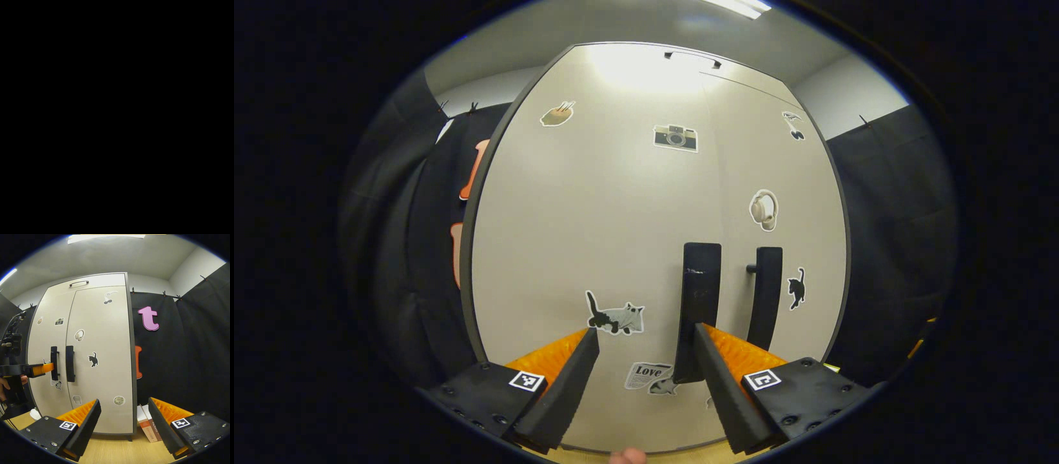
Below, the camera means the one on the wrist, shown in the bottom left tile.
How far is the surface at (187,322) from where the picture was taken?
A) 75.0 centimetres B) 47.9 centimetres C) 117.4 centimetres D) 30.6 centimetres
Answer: A
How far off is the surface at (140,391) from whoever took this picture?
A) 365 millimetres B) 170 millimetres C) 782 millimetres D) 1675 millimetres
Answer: C
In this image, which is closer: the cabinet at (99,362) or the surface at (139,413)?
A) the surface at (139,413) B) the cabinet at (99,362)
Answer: B
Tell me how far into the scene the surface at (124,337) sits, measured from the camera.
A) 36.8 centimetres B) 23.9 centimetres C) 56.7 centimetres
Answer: A
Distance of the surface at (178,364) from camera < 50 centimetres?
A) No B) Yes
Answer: A
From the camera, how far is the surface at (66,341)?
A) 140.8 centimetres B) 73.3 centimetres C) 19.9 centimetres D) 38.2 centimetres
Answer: D
